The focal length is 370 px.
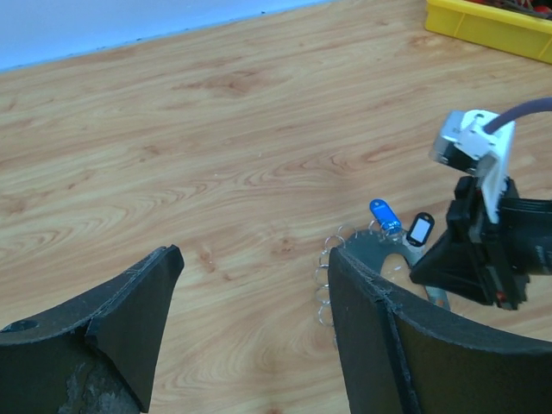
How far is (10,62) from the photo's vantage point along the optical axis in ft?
1.979

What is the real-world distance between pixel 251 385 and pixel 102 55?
0.554 metres

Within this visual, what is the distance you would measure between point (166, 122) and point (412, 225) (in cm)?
35.4

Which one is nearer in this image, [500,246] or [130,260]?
[500,246]

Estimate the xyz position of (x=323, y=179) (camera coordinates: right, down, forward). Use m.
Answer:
(0.059, -0.034, 0.474)

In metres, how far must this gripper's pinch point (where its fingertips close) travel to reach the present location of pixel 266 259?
0.271

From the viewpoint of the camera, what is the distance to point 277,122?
1.718ft

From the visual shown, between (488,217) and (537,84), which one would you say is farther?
(537,84)

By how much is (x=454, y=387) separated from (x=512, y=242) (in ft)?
0.869

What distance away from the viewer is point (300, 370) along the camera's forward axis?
0.359 metres

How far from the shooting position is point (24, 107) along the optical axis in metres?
0.537

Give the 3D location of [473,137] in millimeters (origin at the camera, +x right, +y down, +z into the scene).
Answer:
(131, -46, 255)

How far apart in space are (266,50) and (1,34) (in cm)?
42.3

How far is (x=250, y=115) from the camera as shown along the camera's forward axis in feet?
1.739

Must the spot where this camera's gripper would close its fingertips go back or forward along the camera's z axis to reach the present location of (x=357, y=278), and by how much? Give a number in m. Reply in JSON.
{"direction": "back", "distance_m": 0.037}

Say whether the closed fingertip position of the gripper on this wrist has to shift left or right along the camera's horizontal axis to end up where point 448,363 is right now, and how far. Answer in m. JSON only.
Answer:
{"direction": "right", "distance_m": 0.038}

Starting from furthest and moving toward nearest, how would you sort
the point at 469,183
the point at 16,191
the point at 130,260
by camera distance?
the point at 16,191 > the point at 130,260 > the point at 469,183

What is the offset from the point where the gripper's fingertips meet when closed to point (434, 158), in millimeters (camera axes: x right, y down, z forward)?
(125, -54, 129)

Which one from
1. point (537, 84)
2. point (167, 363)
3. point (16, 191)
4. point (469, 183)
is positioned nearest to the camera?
point (469, 183)

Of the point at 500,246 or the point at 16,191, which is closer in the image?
the point at 500,246

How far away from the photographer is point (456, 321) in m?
0.083

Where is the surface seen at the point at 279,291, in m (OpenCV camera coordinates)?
(0.003, 0.090, 0.399)

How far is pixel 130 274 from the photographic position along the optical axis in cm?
10.7

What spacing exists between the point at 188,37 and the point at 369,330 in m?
0.638

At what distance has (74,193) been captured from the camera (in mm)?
459

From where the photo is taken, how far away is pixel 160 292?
0.404 feet

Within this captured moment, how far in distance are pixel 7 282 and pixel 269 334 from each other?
0.299m
